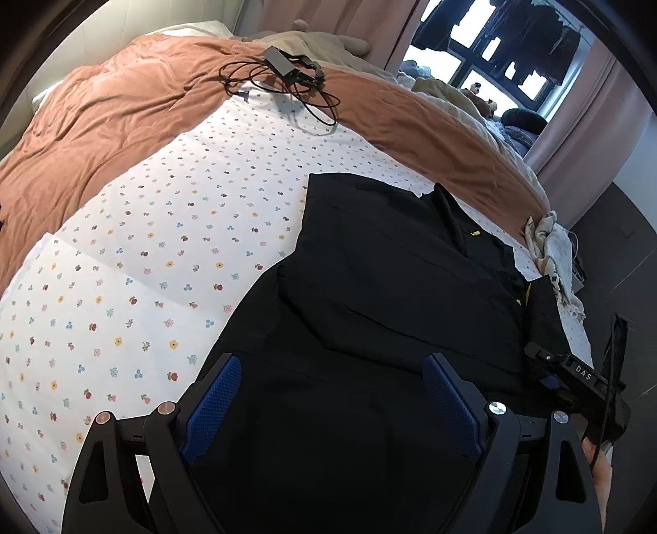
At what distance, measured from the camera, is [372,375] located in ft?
0.646

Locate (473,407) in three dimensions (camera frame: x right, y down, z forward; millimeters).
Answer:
(49, 42, 69)

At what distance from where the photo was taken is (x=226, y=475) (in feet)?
0.368

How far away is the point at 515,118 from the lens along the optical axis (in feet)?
3.880

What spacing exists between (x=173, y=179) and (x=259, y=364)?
258 mm

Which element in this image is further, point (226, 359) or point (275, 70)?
point (275, 70)

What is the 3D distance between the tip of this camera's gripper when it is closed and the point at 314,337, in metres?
0.072

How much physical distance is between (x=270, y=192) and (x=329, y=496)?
324mm

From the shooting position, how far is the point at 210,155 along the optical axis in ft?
1.006

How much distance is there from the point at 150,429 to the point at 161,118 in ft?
1.642

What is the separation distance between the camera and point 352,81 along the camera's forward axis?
46.9cm

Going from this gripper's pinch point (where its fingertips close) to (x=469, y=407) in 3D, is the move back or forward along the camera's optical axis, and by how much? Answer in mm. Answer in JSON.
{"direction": "back", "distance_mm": 62}

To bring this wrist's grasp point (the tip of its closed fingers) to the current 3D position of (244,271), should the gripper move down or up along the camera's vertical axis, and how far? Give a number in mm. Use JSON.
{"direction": "up", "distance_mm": 47}

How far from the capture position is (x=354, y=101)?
46.5 centimetres

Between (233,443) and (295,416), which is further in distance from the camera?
(295,416)

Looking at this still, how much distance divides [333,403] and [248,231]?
18.7 centimetres

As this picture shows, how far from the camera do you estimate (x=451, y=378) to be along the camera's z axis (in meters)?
0.086

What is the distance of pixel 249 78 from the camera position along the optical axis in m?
0.388

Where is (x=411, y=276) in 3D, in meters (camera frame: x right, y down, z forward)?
(0.096, -0.011, 0.287)

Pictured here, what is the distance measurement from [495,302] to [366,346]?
0.835ft

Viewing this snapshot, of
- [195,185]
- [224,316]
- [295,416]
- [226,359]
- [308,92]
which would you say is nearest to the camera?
[226,359]

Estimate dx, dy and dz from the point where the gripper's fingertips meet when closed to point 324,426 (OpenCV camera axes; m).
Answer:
(-0.003, 0.063, 0.026)

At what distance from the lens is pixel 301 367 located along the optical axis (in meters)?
0.180

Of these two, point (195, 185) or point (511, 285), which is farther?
point (511, 285)

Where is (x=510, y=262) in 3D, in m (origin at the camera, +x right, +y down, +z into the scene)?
(0.361, -0.045, 0.409)

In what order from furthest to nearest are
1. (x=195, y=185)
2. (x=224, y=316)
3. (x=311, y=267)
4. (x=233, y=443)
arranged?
(x=195, y=185) → (x=311, y=267) → (x=224, y=316) → (x=233, y=443)

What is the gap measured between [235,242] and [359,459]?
0.220 metres
